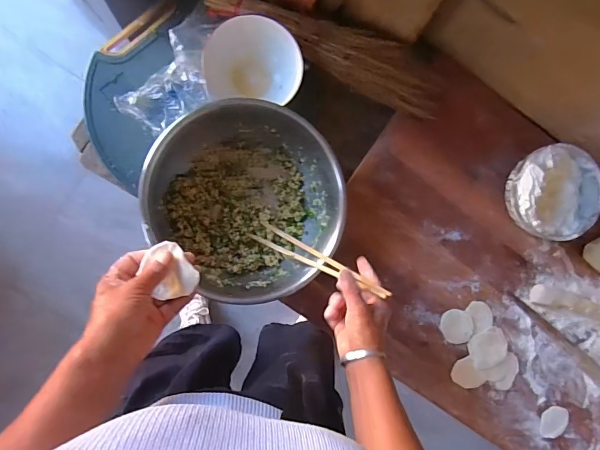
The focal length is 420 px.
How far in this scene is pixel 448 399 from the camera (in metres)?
0.683

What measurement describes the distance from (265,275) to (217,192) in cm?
14.8

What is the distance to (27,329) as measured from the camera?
47.70 inches

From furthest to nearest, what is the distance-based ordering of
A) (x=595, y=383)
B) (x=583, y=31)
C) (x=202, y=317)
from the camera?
(x=202, y=317)
(x=595, y=383)
(x=583, y=31)

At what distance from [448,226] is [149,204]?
46.8 centimetres

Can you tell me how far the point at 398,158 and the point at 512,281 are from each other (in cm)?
28.5

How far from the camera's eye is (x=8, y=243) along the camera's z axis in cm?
115.9

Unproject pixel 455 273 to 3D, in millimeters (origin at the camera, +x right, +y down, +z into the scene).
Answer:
(261, 82, 699)

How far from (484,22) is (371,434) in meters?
0.592

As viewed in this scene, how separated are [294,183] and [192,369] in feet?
1.066

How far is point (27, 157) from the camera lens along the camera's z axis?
1158mm

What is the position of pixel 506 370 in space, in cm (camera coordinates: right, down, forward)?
(35.1, 24.9, 70.1)

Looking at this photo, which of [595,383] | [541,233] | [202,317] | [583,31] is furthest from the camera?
[202,317]

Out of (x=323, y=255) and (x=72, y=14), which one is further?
(x=72, y=14)

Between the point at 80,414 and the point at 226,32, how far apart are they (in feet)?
1.666

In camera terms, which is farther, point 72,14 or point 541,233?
point 72,14

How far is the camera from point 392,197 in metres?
0.676

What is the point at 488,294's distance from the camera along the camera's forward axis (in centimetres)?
70.1

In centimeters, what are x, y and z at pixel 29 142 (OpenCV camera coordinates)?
(-75.3, -22.7, 115.7)

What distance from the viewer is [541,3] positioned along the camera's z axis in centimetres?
57.3

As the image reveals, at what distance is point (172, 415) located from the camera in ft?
0.806

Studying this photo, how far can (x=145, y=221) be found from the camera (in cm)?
54.3
